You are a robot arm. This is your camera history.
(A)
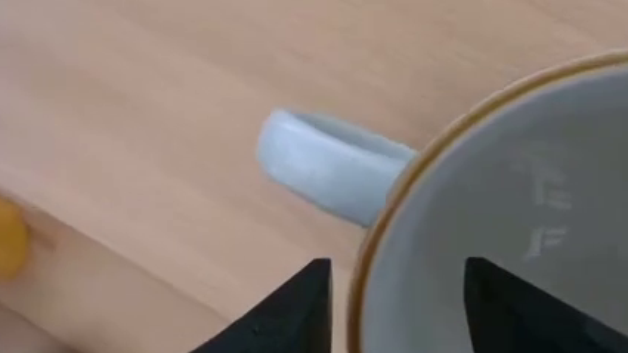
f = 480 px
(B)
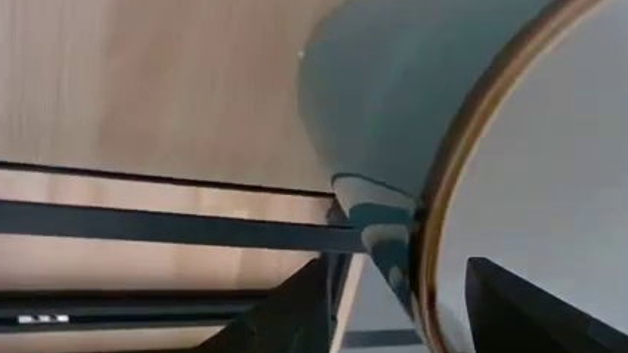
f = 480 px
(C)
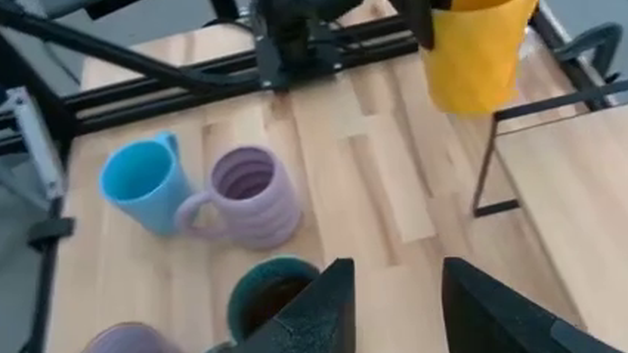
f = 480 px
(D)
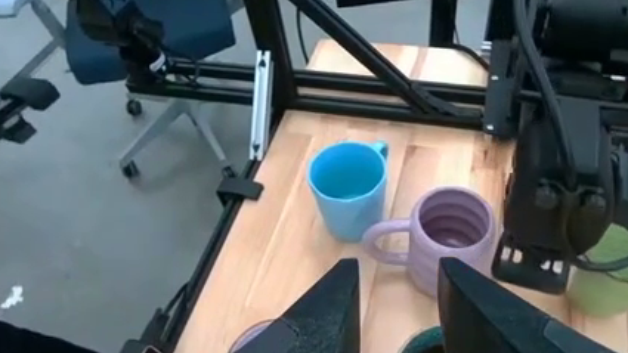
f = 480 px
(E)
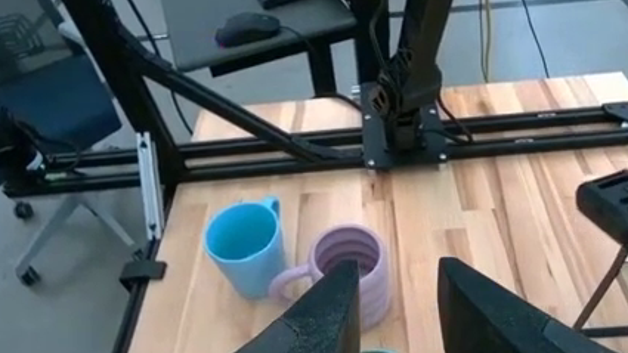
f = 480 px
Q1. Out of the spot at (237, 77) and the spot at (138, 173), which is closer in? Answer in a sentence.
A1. For the spot at (237, 77) versus the spot at (138, 173), closer to the camera is the spot at (138, 173).

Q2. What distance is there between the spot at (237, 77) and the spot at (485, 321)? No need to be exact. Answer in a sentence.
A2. The distance from the spot at (237, 77) to the spot at (485, 321) is 232 centimetres.

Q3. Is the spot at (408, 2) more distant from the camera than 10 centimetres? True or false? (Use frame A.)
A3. True

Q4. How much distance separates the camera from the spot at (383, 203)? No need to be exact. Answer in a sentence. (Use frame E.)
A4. Looking through the camera, the spot at (383, 203) is about 68 centimetres away.

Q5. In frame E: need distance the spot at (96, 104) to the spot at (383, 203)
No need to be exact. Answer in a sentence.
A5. The spot at (96, 104) and the spot at (383, 203) are 117 centimetres apart.

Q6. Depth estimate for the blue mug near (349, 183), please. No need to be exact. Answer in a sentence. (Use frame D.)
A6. Along the camera's viewing axis, the blue mug near (349, 183) is 59 centimetres out.

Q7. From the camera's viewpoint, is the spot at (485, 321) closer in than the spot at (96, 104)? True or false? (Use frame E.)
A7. True

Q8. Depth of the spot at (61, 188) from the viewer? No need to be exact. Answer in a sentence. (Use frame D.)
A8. Looking through the camera, the spot at (61, 188) is about 189 centimetres away.

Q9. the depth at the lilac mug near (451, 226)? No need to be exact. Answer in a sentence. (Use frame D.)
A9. From the look of it, the lilac mug near (451, 226) is 50 centimetres from the camera.

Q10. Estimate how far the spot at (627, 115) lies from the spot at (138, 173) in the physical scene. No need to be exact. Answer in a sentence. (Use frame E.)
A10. The straight-line distance between the spot at (138, 173) and the spot at (627, 115) is 77 centimetres.

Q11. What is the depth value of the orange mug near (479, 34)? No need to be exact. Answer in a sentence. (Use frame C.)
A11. Seen from the camera, the orange mug near (479, 34) lies at a depth of 34 centimetres.

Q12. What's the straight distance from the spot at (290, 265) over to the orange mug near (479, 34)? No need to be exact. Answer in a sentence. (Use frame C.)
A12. In the real scene, the spot at (290, 265) and the orange mug near (479, 34) are separated by 26 centimetres, point to point.

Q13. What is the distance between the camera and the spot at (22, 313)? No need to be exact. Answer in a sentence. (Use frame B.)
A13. The distance between the lens and the spot at (22, 313) is 32 centimetres.

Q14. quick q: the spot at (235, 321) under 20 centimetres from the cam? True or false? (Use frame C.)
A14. False

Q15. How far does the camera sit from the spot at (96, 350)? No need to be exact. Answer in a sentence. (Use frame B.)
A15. The image puts the spot at (96, 350) at a depth of 35 centimetres.

